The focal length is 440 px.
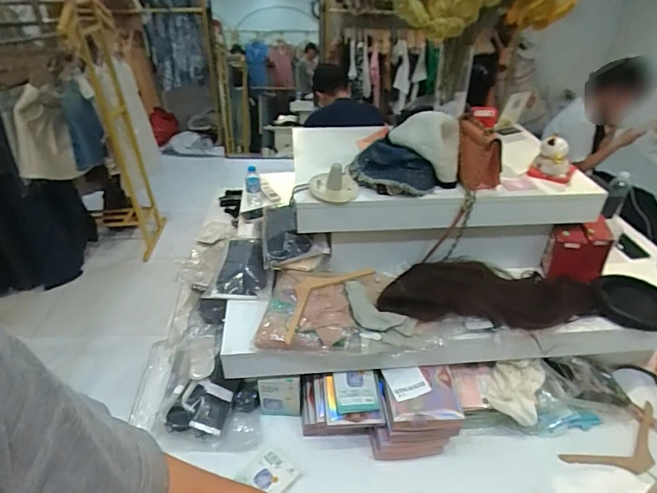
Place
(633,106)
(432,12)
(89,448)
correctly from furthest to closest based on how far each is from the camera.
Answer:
(633,106) → (432,12) → (89,448)

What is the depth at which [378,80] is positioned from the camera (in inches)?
88.10

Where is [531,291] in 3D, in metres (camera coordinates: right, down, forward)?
(0.555, 0.123, 1.207)

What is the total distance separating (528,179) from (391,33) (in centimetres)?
95.4

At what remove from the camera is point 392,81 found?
215.7 cm

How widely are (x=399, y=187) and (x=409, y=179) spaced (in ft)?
0.111

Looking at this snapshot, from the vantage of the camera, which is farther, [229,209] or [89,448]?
[229,209]

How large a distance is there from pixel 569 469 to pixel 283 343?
31.96 inches

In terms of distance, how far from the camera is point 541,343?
116.0 cm

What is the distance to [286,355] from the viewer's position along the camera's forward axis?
114.6cm

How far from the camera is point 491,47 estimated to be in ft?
6.059

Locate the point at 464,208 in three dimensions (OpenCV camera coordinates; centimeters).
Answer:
(35.6, -9.8, 115.6)

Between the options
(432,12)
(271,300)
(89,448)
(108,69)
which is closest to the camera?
(89,448)

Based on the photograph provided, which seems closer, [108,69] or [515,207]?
[515,207]

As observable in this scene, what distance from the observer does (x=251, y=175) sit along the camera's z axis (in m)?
1.651

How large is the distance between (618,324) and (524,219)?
357 millimetres

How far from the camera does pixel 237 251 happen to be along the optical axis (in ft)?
4.674

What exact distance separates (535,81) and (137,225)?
217.4 cm

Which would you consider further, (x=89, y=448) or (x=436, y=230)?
(x=436, y=230)

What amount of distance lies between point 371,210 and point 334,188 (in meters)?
0.117

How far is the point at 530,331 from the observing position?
1146mm

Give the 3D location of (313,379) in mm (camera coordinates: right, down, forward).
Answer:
(-45, 391, 1292)

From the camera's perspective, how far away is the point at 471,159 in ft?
3.586
